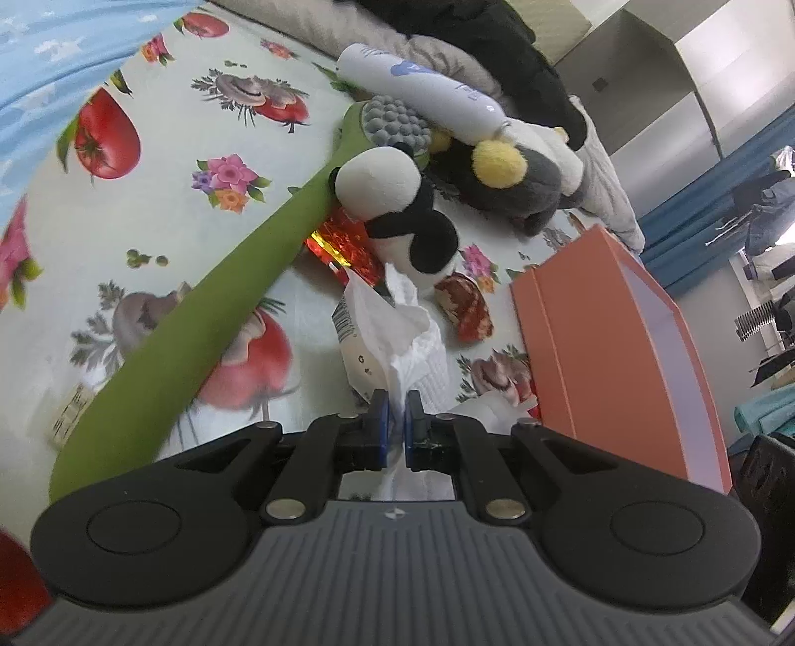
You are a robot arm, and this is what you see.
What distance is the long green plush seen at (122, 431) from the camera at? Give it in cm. 11.3 cm.
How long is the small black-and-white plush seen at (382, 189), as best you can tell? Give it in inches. 4.0 in.
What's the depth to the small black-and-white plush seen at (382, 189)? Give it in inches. 9.3 in.
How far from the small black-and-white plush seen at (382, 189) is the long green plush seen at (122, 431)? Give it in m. 0.205 m.
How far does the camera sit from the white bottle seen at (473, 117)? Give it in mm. 335 mm.
